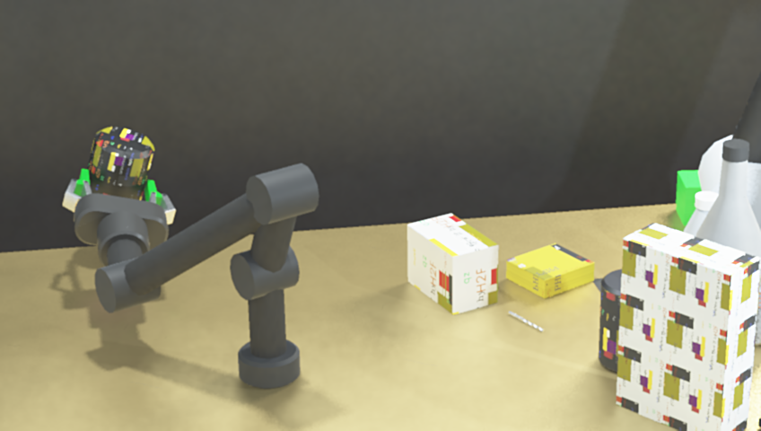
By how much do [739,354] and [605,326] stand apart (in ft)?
0.698

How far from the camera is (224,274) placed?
238.6 centimetres

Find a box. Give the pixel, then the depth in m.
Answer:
(452, 263), 2.234 m

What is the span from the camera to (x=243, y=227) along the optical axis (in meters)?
2.006

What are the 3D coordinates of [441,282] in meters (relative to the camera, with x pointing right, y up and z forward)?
(0.079, -0.086, 2.270)

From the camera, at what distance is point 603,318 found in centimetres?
210.4

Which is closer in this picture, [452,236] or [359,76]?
[452,236]

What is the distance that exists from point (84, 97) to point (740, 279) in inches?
43.68

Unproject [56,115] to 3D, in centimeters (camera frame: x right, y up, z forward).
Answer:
(-47.8, 14.8, 259.7)

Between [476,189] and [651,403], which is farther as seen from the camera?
[476,189]

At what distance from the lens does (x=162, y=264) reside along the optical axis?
2.081m

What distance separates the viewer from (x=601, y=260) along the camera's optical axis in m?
2.404

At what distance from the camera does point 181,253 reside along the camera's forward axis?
81.16 inches

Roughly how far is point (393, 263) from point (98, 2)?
1.904 ft

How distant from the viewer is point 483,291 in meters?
2.275

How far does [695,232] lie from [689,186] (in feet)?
1.001

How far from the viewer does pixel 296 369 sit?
2106 mm

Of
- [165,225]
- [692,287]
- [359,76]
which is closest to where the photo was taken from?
[692,287]
